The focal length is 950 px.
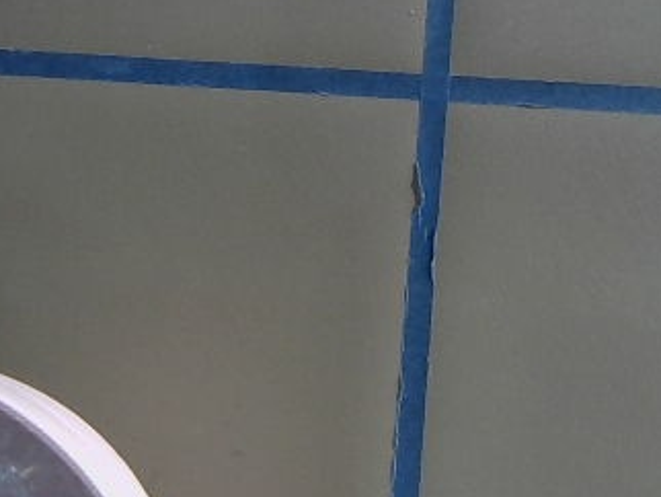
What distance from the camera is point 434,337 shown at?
0.353m

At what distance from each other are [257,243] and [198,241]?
2.3 cm

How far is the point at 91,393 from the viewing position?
36.8 centimetres

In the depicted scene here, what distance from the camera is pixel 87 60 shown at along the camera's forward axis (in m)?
0.364

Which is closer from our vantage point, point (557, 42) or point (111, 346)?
point (557, 42)

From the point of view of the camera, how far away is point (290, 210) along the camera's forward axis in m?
0.357

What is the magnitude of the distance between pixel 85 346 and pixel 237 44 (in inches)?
5.01

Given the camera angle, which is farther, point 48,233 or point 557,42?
point 48,233

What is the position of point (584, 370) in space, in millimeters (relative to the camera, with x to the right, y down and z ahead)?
(92, 44, 347)

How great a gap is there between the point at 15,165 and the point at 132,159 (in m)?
0.046

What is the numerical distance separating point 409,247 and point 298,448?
84 millimetres

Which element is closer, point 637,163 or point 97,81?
point 637,163

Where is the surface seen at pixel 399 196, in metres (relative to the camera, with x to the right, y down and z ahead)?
(0.026, -0.019, 0.352)

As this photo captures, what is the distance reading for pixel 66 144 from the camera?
367mm

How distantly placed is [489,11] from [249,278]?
134mm

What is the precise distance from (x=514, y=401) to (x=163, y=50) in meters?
0.186

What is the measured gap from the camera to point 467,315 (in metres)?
0.351

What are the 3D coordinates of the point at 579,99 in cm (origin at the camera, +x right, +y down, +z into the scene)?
(9.2, -5.5, 34.3)

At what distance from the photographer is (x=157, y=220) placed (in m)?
0.363

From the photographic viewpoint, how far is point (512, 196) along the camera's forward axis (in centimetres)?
34.7

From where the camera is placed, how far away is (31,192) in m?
0.369
